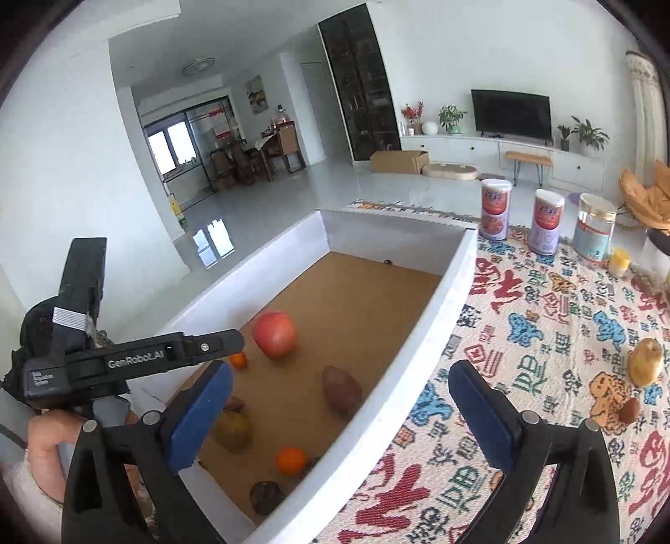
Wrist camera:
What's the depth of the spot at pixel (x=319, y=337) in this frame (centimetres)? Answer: 35.8 cm
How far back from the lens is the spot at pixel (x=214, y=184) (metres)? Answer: 4.197 m
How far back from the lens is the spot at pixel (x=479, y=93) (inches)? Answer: 70.8 in
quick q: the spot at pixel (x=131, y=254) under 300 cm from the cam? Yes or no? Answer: Yes
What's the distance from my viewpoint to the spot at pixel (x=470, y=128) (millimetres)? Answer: 2145 mm
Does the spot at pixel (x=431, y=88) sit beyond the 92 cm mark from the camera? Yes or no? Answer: Yes
